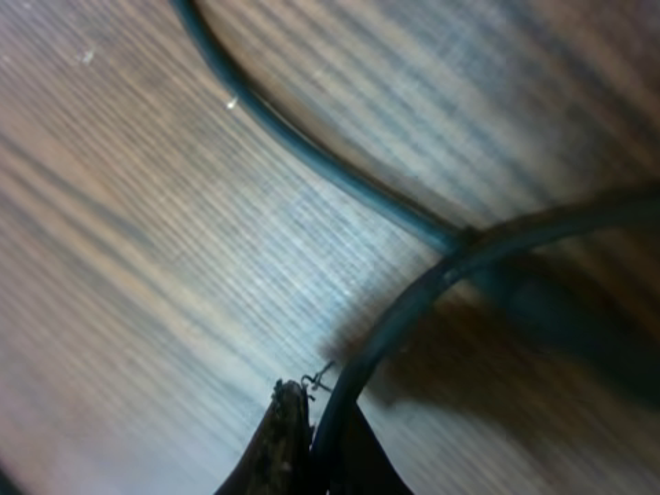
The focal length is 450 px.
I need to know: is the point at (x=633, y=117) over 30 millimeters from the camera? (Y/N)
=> Y.
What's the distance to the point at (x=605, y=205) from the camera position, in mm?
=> 69 millimeters.
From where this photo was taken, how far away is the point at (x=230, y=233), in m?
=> 0.105 meters.
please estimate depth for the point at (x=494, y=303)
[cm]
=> 8.1 centimeters.
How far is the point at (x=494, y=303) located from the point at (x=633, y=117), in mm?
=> 36 millimeters.
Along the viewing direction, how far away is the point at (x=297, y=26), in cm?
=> 8.0 centimeters.
